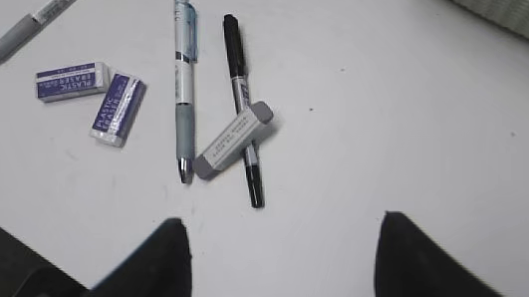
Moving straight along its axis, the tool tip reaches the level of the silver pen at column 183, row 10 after 25.6 centimeters.
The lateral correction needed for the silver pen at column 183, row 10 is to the left.
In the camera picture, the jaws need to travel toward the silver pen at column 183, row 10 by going up.
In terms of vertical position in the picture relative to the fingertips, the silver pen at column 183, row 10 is further up.
